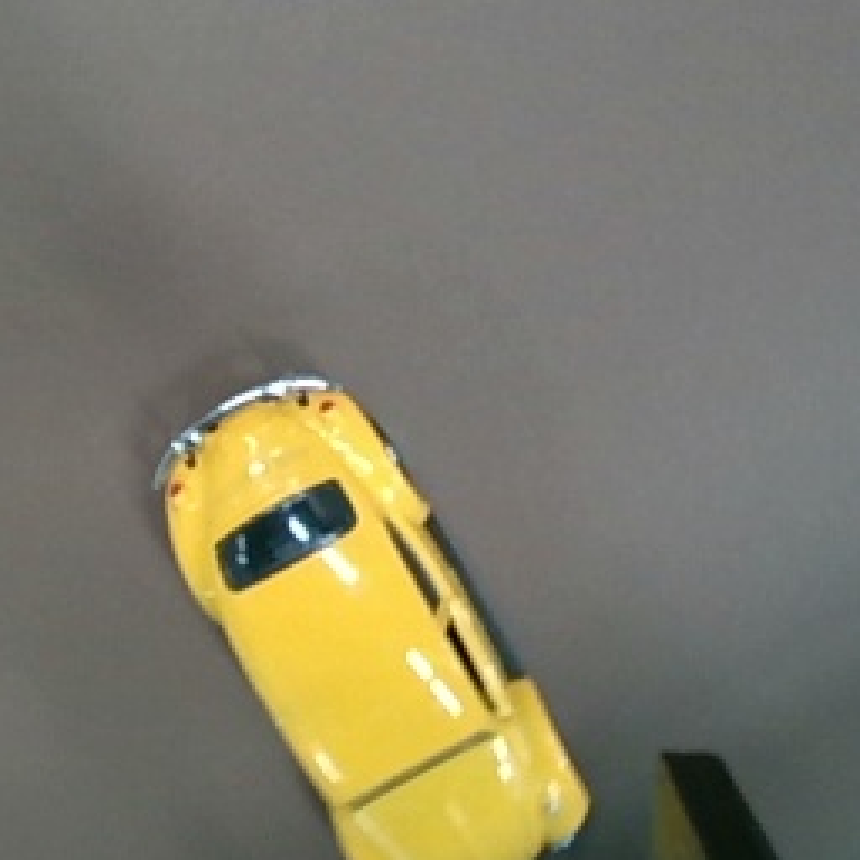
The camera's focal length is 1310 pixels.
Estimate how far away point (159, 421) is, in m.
0.26
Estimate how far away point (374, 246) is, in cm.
25.7
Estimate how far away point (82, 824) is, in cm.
26.8
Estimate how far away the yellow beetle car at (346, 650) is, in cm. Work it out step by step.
True span ≈ 4.3 cm
Opposite edges: (264, 698), (465, 582)
Span in the image = √((465 - 264)² + (698 - 582)²) = 232 px
Depth = focal length × true span / span in the image = 1310 × 4.3 / 232 = 24.3 cm
